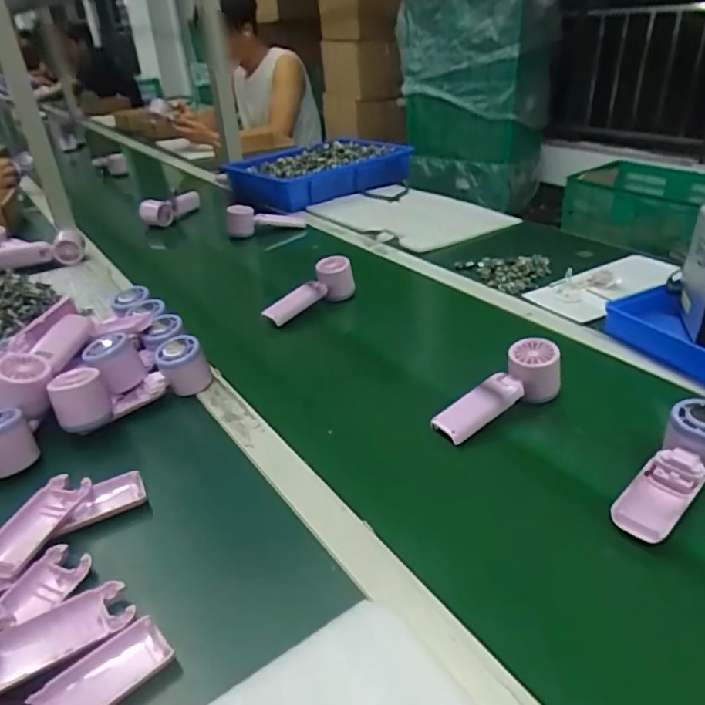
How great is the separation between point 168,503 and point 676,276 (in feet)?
2.350

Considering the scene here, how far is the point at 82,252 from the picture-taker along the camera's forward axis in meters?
1.140

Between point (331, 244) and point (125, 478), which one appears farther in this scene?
point (331, 244)

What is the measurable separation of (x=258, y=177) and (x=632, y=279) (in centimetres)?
92.4

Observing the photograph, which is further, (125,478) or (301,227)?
(301,227)

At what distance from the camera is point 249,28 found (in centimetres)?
214.9

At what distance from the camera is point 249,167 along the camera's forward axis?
1444mm

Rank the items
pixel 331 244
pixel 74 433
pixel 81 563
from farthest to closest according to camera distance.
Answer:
pixel 331 244 → pixel 74 433 → pixel 81 563

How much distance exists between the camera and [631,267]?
0.884 m

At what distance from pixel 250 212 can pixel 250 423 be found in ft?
2.321

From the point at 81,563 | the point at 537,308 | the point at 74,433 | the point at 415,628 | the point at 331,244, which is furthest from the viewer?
the point at 331,244

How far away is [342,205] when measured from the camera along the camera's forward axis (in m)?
1.401

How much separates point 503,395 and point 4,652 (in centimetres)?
49.1

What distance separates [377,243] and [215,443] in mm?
633

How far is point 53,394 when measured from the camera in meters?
0.601

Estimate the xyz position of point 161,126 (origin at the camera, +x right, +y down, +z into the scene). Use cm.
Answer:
(-77.2, -91.3, 226.4)

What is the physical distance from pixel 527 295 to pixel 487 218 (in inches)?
17.56

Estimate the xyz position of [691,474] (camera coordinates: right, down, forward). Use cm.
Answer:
(29.7, 10.7, 49.0)

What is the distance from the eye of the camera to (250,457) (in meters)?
0.596

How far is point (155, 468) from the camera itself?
59.6cm

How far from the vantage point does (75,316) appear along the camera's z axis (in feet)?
2.393

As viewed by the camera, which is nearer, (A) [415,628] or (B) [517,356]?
(A) [415,628]

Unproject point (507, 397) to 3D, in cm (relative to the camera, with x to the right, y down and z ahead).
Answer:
(16.8, 4.9, 60.7)
